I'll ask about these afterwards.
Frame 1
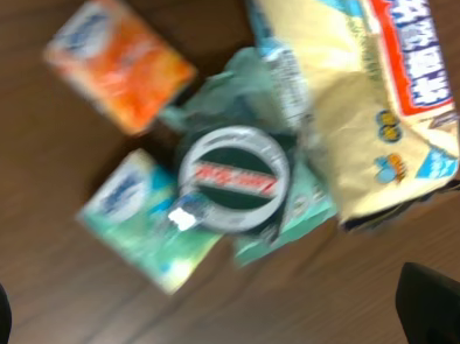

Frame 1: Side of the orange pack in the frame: left.
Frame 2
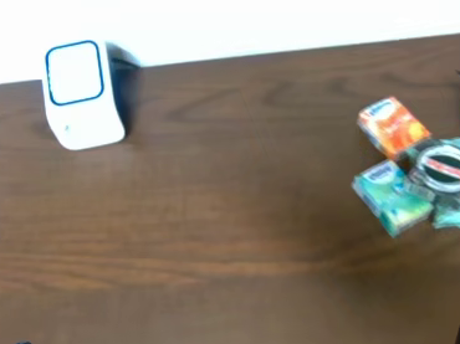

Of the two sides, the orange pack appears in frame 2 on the right.
